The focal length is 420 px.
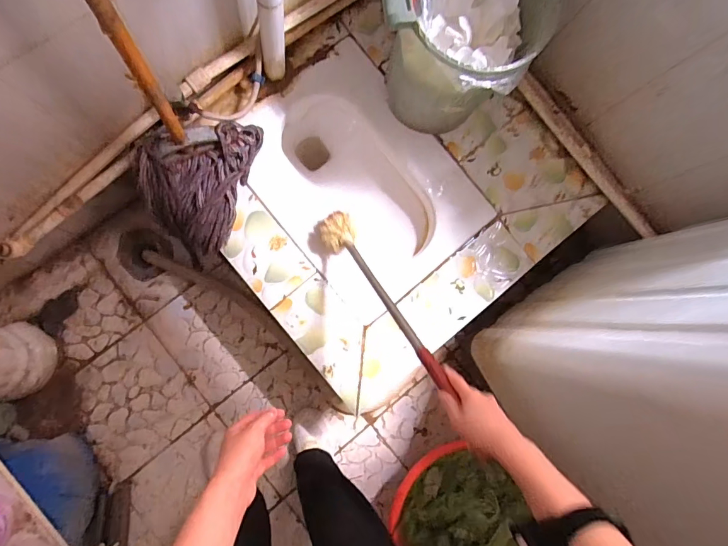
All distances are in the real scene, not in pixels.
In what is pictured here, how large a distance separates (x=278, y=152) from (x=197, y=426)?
737mm

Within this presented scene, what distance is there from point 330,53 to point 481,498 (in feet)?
3.78

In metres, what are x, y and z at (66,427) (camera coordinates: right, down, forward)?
(-0.760, 0.394, 1.022)

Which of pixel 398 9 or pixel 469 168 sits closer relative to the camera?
pixel 398 9

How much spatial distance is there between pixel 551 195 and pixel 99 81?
1.03 metres

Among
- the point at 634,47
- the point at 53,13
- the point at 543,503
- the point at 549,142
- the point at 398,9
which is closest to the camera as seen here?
the point at 543,503

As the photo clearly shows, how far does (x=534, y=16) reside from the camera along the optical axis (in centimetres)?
81.8

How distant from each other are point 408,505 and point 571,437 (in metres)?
0.45

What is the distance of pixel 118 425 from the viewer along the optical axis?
40.89 inches

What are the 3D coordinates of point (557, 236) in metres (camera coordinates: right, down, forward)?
(0.481, -0.091, 1.094)

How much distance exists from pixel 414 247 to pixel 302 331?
1.205 feet

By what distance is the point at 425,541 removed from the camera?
1.04 m

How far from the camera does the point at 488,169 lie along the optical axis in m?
1.06

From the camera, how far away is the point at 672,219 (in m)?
1.17

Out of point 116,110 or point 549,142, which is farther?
point 549,142

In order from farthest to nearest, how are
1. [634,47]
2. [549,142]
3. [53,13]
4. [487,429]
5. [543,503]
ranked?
[549,142] → [634,47] → [53,13] → [487,429] → [543,503]

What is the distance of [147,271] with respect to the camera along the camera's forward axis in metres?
1.09

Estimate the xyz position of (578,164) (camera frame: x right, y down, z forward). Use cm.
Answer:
(55.1, -28.2, 113.3)

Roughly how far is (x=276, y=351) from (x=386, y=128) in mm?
662

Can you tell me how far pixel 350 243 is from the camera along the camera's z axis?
88.4 centimetres

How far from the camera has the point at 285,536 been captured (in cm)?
106.5

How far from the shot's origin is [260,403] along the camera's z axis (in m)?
1.12

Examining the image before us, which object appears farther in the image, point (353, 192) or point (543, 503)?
point (353, 192)
